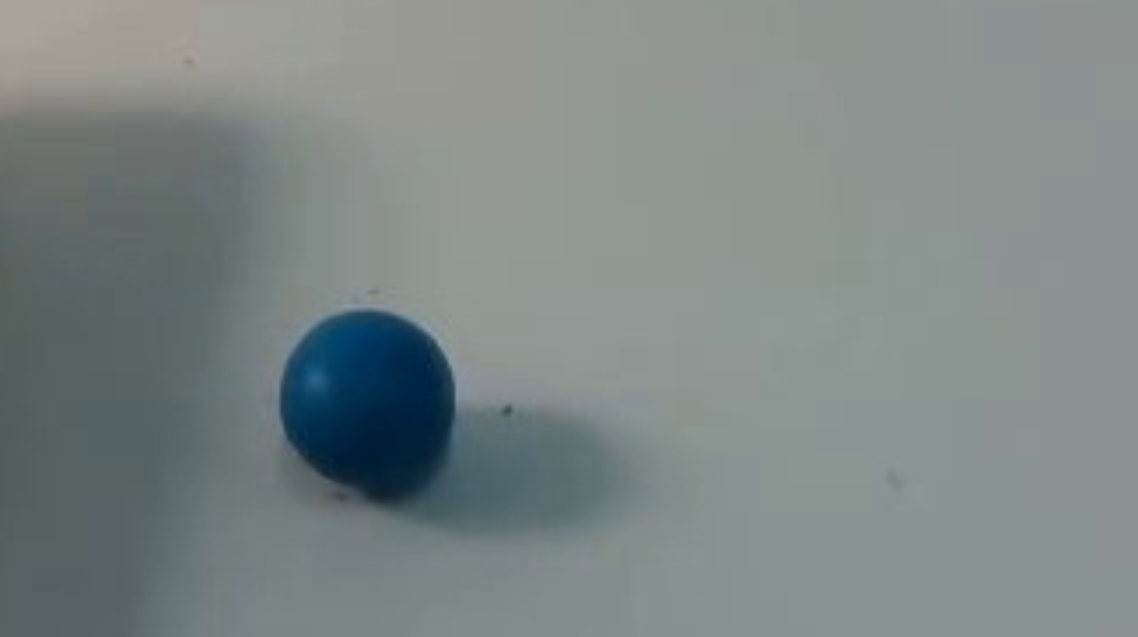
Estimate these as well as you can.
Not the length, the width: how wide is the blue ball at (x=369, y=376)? 42 mm
